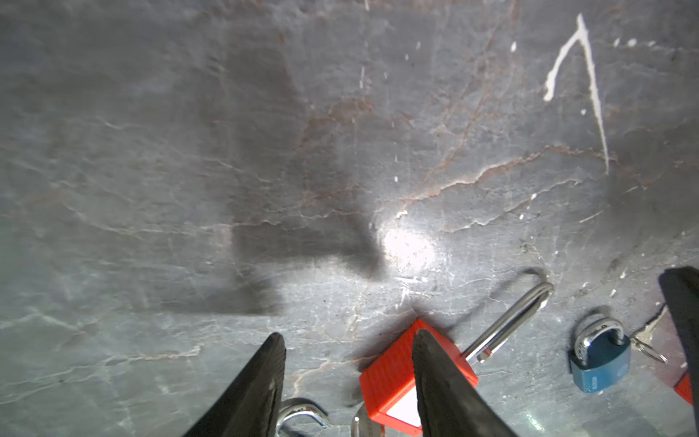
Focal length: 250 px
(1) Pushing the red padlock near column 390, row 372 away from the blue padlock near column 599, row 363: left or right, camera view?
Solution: left
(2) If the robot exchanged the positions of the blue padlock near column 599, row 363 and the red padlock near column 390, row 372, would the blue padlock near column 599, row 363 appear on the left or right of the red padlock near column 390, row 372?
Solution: left
